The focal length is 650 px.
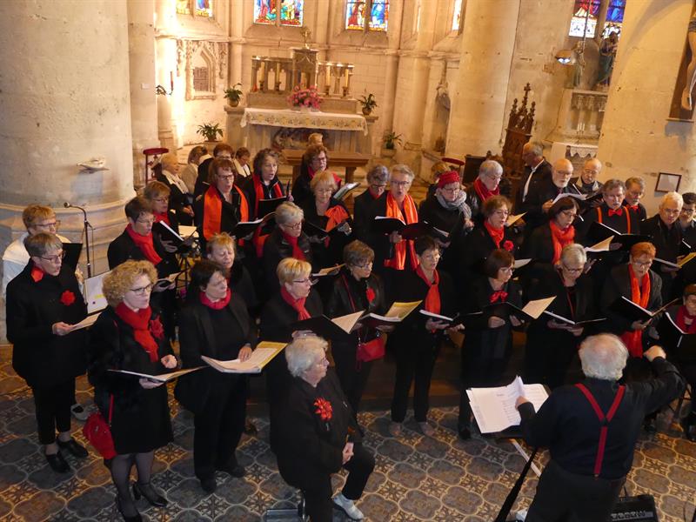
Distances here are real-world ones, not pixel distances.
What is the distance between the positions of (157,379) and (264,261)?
5.88 ft

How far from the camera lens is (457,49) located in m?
14.7

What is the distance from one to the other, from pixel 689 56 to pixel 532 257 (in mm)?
3462

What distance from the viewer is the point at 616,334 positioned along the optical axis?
508 cm

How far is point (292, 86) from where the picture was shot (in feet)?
50.2

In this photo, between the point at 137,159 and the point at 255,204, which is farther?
the point at 137,159

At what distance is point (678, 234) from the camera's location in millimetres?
6145

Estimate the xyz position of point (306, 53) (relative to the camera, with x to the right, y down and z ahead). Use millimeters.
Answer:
(-958, -4812, 14984)

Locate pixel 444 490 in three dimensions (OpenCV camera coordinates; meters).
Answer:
(0.68, 1.63, 4.59)

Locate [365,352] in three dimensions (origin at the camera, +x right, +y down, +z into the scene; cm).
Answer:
(13, 66, 465)

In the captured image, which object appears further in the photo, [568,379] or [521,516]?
[568,379]

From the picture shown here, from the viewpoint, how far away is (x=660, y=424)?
5.59 meters

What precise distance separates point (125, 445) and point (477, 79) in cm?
910

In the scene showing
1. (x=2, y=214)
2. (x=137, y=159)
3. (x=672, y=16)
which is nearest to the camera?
(x=2, y=214)

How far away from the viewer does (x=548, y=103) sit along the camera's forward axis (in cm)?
1397

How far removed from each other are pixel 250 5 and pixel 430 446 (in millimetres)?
16102

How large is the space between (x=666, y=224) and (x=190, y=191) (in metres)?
5.01

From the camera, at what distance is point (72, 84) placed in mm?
5590

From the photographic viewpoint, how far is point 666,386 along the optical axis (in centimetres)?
341

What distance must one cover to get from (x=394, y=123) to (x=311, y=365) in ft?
51.4

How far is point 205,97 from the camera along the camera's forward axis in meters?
17.9

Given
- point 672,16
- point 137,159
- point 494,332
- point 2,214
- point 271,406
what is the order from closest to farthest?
point 271,406 → point 494,332 → point 2,214 → point 672,16 → point 137,159

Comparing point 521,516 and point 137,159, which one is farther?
point 137,159
